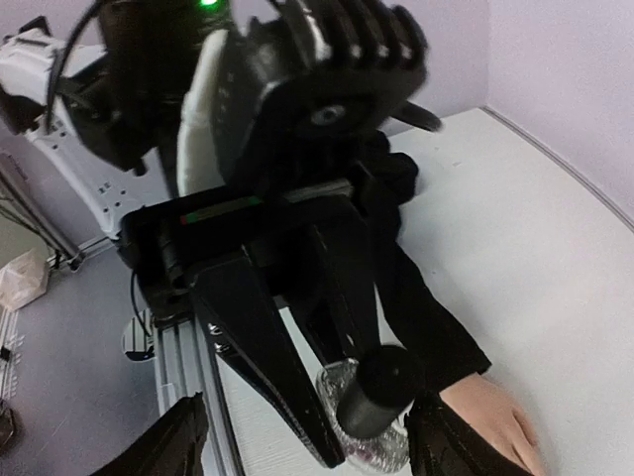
Compute the depth of pixel <525, 210> in camera coordinates. -> Estimated at 19.5 inches.
Tell me the distance between pixel <271, 412> and pixel <381, 252>. -> About 9.9 inches, straight-line.
How much distance separates the camera from pixel <271, 412>? -> It's about 15.1 inches away.
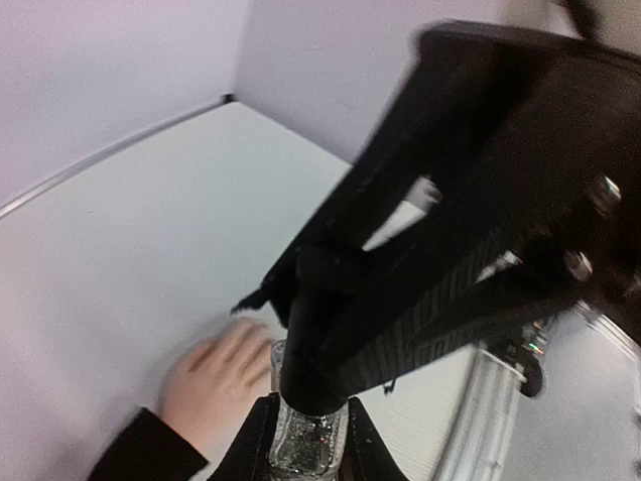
Compute the depth of pixel <244, 408> in camera coordinates. -> Estimated at 12.8 inches.
Tell me the distance between pixel <175, 313> and pixel <244, 408>. -> About 5.9 inches, straight-line.
How much distance separates the camera from pixel <361, 361>? -> It's about 2.5 inches away.
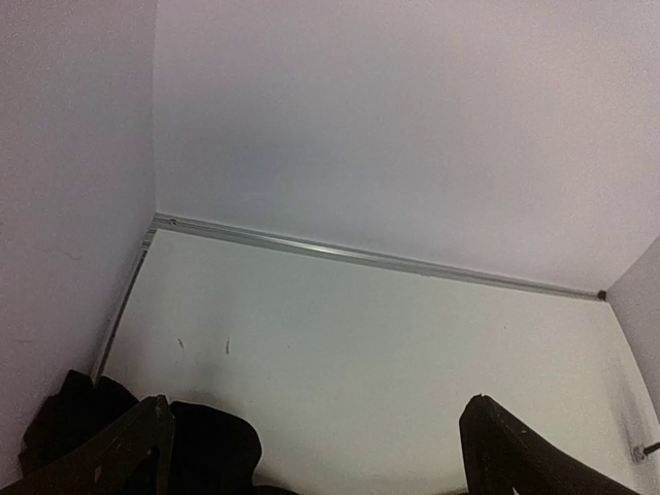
Compute the depth of pixel <607, 246> in camera coordinates. -> Estimated at 25.7 inches.
Tell me the distance between pixel <607, 246> and pixel <417, 64>. -> About 26.0 inches, straight-line.
How much distance separates the camera from pixel <299, 183>? -> It's about 21.5 inches away.
